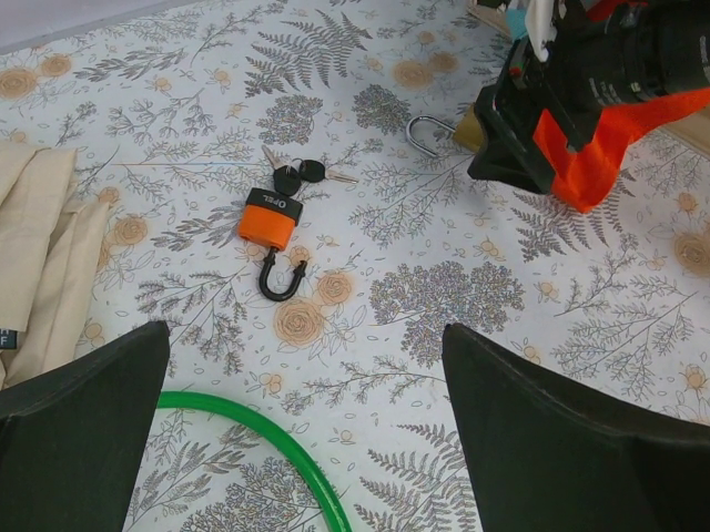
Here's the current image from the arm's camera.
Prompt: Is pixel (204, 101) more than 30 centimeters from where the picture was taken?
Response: Yep.

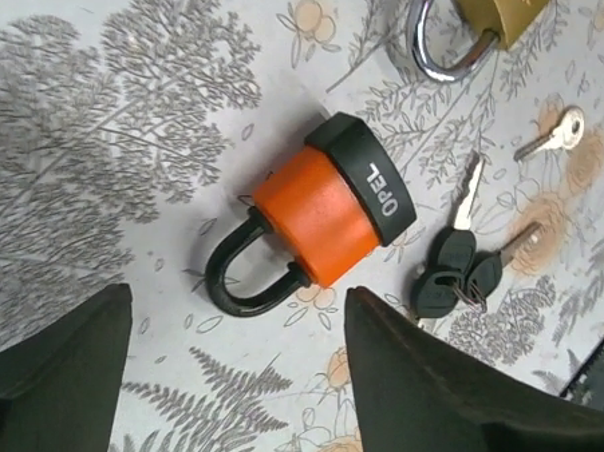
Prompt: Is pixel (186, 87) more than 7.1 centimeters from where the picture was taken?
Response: Yep.

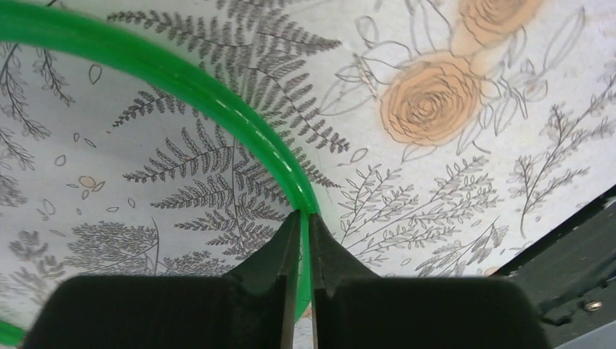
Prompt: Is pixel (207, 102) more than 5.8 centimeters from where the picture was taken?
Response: Yep.

